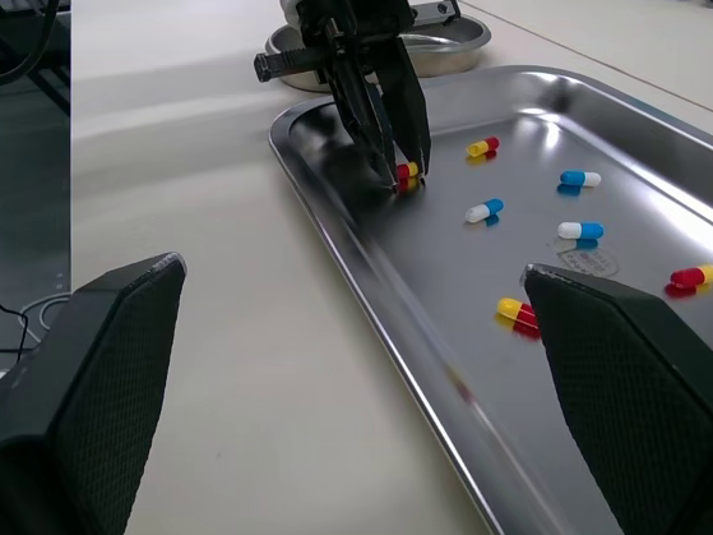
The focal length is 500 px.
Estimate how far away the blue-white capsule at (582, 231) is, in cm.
21.6
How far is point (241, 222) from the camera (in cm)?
24.1
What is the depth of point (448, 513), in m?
0.136
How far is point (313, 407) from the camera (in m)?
0.163
